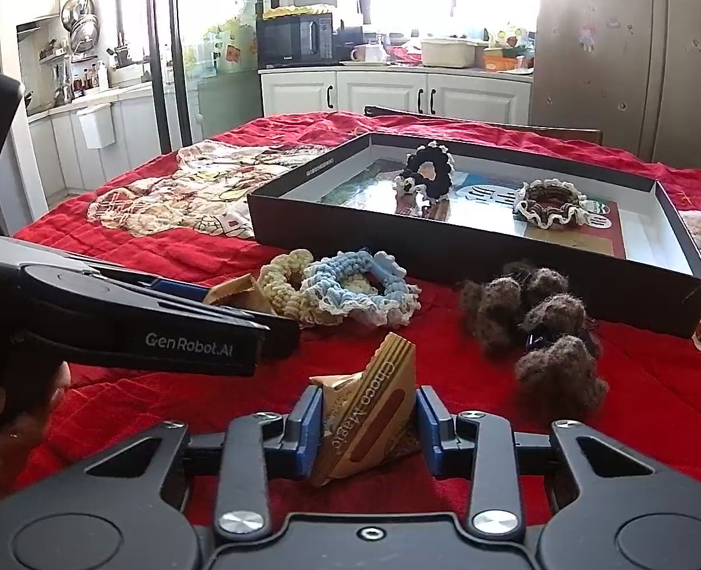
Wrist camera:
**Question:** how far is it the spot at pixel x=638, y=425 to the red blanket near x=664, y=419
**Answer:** They're about 1.7 cm apart.

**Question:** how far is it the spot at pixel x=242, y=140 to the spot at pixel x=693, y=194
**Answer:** They're about 64.9 cm apart.

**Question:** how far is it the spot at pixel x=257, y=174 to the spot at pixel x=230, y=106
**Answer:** They're about 188.1 cm apart.

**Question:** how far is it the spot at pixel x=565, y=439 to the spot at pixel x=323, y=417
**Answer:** They're about 7.1 cm apart.

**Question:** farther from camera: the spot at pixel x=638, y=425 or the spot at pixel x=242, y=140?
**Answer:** The spot at pixel x=242, y=140 is farther.

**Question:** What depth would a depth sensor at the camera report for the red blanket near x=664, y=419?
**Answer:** Roughly 15.8 cm from the viewpoint.

